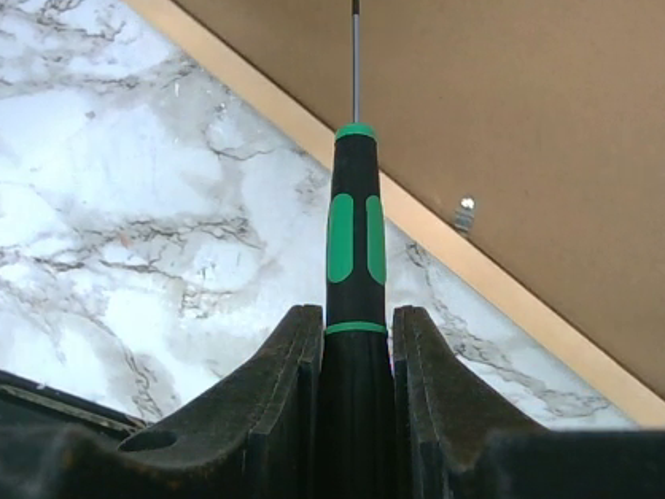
### Which is nearer to the camera, would you say: the spot at pixel (277, 444) or the spot at pixel (560, 107)?
The spot at pixel (277, 444) is closest.

### Is the spot at pixel (188, 375) nearer the camera than the spot at pixel (556, 386), or is it the reverse?
The closer one is the spot at pixel (556, 386).

### For my depth test, please say which of the spot at pixel (61, 169) and the spot at pixel (535, 369) is the farther object.
The spot at pixel (61, 169) sits farther back.

### depth from camera for the spot at pixel (568, 92)
Round it.
The spot at pixel (568, 92) sits about 11 inches away.

